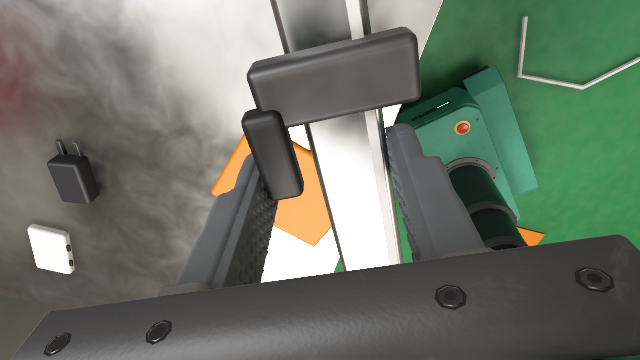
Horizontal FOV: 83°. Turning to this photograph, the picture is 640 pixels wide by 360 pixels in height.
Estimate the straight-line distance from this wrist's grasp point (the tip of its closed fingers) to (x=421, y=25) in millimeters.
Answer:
309

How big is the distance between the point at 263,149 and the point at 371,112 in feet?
0.13

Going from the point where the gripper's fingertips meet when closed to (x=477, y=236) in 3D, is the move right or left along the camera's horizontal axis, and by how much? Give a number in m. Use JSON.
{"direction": "right", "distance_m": 0.032}

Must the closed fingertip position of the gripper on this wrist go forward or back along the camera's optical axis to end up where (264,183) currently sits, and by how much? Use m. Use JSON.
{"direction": "back", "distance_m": 0.022}

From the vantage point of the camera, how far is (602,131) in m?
1.33

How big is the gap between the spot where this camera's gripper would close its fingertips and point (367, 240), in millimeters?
43

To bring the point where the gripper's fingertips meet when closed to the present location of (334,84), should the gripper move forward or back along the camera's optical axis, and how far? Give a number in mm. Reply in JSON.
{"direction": "back", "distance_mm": 39}

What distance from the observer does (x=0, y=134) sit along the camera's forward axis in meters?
0.51

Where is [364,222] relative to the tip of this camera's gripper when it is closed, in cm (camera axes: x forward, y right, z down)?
(0.9, 1.5, 2.8)

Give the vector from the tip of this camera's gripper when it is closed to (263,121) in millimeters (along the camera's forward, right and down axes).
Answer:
(-35, -23, -10)

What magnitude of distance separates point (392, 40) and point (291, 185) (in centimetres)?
5.8

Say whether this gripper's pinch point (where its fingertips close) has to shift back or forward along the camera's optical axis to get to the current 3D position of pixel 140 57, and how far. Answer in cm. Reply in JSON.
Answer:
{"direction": "forward", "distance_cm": 28.3}

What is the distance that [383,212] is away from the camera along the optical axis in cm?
15.2

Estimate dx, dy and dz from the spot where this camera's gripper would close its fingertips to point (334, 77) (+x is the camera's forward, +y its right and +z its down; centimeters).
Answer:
(-4.0, 0.0, -2.3)

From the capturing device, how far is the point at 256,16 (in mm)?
402

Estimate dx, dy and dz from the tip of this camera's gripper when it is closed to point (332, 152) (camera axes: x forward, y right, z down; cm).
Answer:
(-1.1, 0.0, -0.2)

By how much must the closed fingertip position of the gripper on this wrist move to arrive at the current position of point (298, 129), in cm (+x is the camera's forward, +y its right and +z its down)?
(32.0, -3.2, -5.7)

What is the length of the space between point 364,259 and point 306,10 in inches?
4.40

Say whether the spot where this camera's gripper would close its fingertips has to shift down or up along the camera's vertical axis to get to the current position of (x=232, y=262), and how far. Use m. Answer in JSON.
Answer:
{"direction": "down", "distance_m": 0.031}

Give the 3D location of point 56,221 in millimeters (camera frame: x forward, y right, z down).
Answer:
(591, -429, 68)
